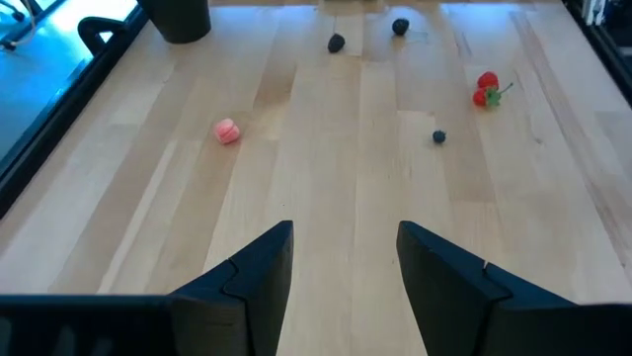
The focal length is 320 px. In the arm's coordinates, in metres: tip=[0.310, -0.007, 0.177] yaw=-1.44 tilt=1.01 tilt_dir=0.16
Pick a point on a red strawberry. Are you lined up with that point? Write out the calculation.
Red strawberry: pixel (488, 79)
Going straight down, the gripper lands at: (343, 346)
Offset right in the picture: about 0.195 m
Offset up in the picture: about 0.297 m
Picture right, in the arm's axes = (cos(yaw), sin(yaw)) = (cos(-1.44), sin(-1.44)) = (0.130, -0.991)
Picture up, in the arm's axes = (-sin(yaw), cos(yaw)) = (0.991, 0.130)
Move = offset right * picture right + offset up * picture up = 0.195 * (0.130, -0.991) + 0.297 * (0.991, 0.130) = (0.320, -0.155) m
Target = tip + move = (0.310, -0.007) + (0.320, -0.155) = (0.630, -0.162) m
Distance to move = sqrt(0.320^2 + (-0.155)^2) = 0.356 m
Lined up (within 0.02 m)? 0.356 >= 0.02, so no
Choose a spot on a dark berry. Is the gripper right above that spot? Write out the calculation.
Dark berry: pixel (337, 41)
Going straight down, the gripper lands at: (343, 346)
Offset right in the picture: about 0.008 m
Offset up in the picture: about 0.405 m
Picture right, in the arm's axes = (cos(yaw), sin(yaw)) = (cos(-1.44), sin(-1.44)) = (0.130, -0.991)
Picture up, in the arm's axes = (-sin(yaw), cos(yaw)) = (0.991, 0.130)
Move = offset right * picture right + offset up * picture up = 0.008 * (0.130, -0.991) + 0.405 * (0.991, 0.130) = (0.402, 0.045) m
Target = tip + move = (0.310, -0.007) + (0.402, 0.045) = (0.712, 0.038) m
Distance to move = sqrt(0.402^2 + 0.045^2) = 0.405 m
Lined up (within 0.02 m)? 0.405 >= 0.02, so no
